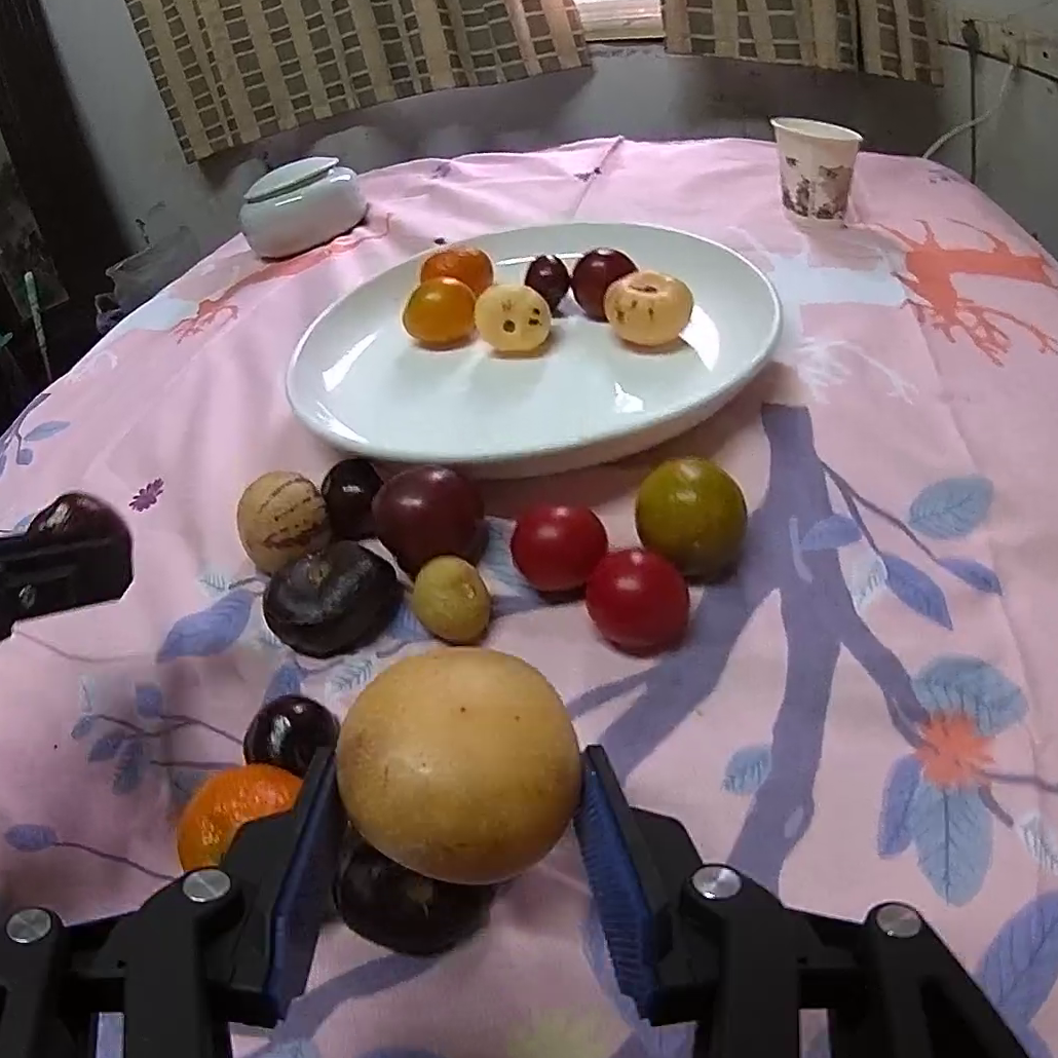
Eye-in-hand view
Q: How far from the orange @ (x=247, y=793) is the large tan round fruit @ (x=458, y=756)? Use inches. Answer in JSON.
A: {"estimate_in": 3.2}
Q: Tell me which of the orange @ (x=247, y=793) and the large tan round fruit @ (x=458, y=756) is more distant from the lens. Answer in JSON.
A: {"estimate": "orange"}
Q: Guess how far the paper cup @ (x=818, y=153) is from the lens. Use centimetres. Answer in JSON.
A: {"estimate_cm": 32.0}
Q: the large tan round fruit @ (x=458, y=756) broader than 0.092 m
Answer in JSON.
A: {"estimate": false}
